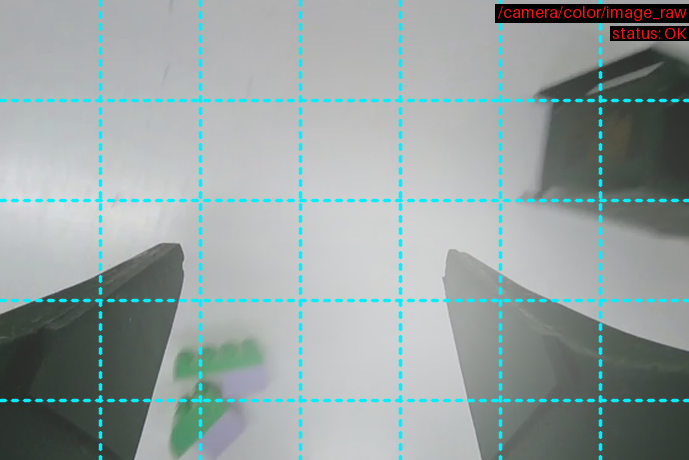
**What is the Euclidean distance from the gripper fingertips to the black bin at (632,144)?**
0.31 meters.

